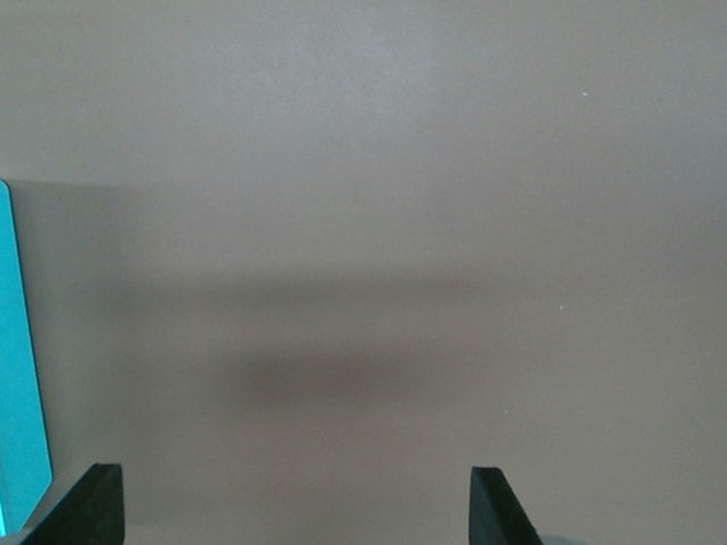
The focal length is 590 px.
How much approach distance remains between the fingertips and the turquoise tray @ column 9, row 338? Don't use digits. Three hundred forty-one millimetres
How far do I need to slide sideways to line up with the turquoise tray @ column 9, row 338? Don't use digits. Left: two hundred seventy-five millimetres
